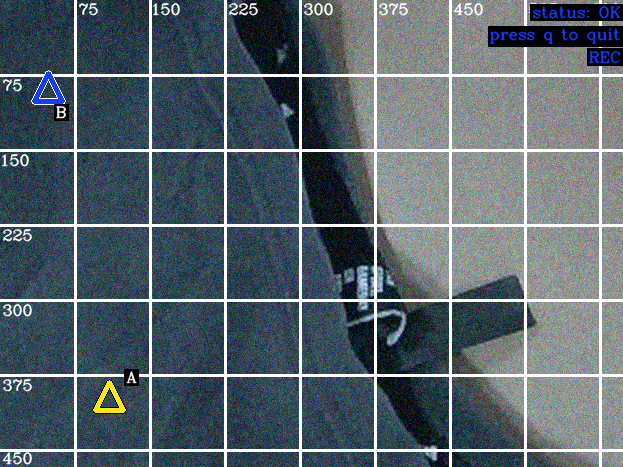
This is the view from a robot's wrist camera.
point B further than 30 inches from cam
no
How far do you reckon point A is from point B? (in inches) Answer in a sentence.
Point A and point B sit about 4.6 inches from each other.
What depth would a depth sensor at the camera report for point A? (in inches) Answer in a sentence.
The distance between the camera and point A comes out to 13.4 inches.
